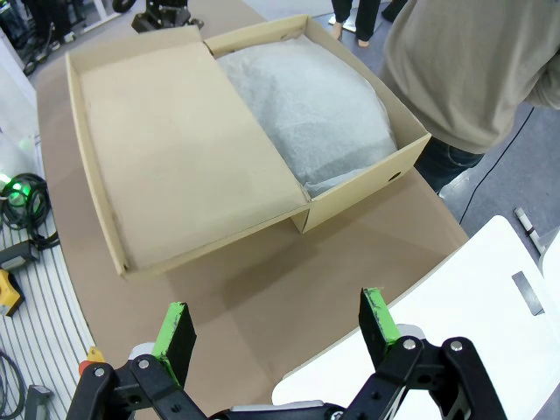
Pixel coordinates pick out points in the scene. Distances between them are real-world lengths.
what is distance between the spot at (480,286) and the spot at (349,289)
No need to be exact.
around 0.17 meters
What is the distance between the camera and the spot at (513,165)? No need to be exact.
around 1.16 meters
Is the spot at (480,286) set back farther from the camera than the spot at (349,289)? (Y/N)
N
